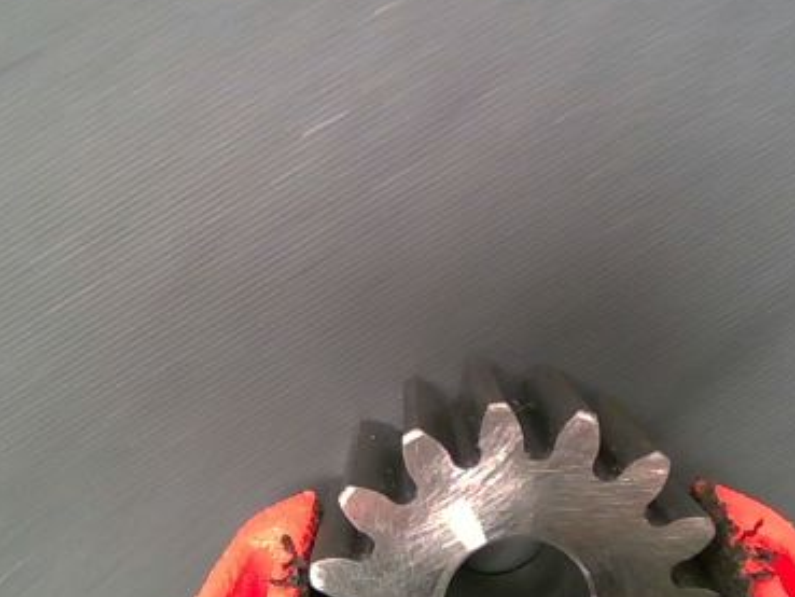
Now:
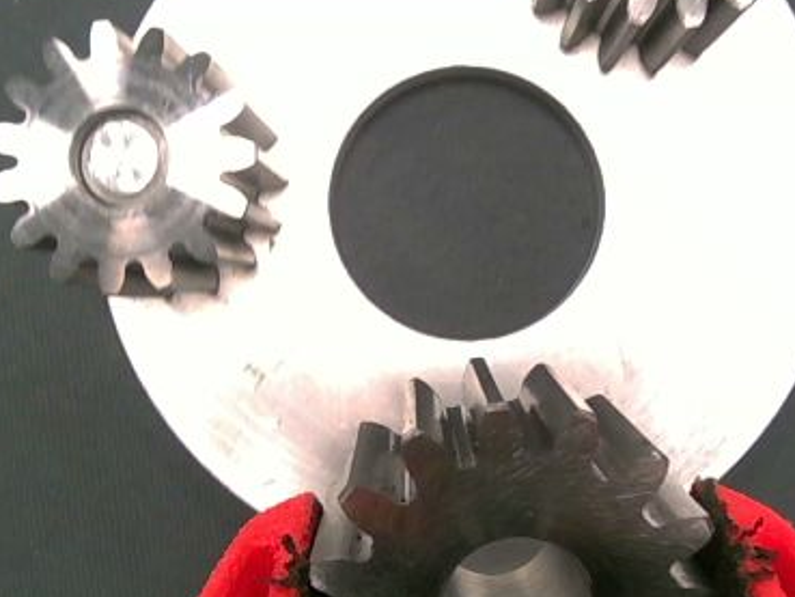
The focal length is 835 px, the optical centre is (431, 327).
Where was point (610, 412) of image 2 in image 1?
on the gripper
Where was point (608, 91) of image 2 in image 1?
out of view
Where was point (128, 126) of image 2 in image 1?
out of view
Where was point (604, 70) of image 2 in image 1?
out of view
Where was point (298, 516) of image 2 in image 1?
on the gripper
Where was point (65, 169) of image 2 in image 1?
out of view
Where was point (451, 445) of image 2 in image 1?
on the gripper
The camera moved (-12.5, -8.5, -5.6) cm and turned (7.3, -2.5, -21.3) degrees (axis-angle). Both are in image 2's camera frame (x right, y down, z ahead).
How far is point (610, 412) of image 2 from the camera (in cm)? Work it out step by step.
In image 1: it moves with the camera, so can't triangulate
Depth by eye ≈ 9.2 cm
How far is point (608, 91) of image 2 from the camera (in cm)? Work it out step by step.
In image 1: out of view, so can't triangulate
Depth by eye ≈ 15.0 cm
